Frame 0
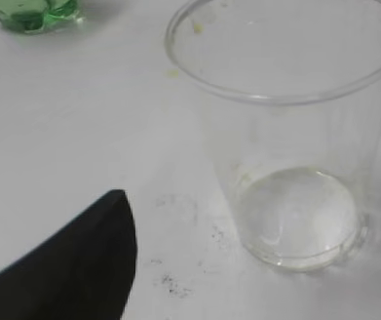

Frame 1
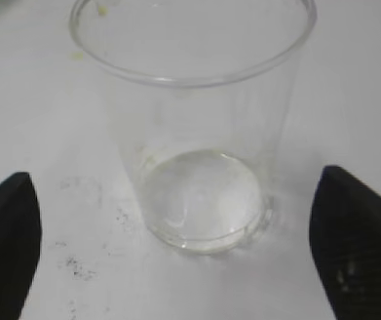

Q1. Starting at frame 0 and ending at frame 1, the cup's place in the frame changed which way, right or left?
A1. Left.

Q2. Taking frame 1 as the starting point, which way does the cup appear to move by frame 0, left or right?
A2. Right.

